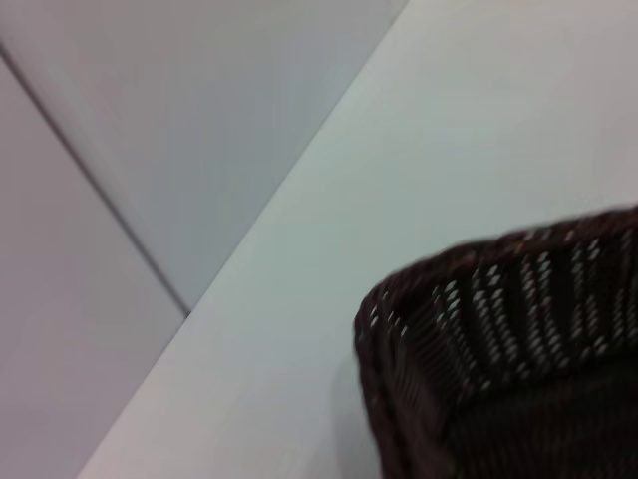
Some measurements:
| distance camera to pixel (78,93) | 353 mm |
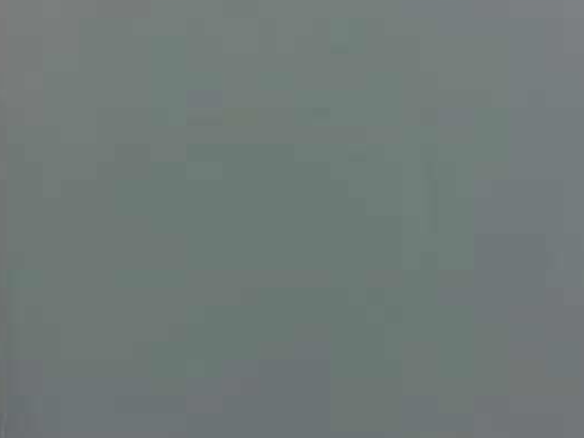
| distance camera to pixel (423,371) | 400 mm |
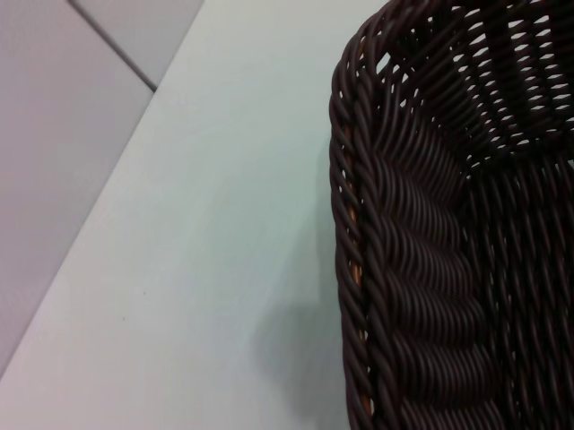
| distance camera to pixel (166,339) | 334 mm |
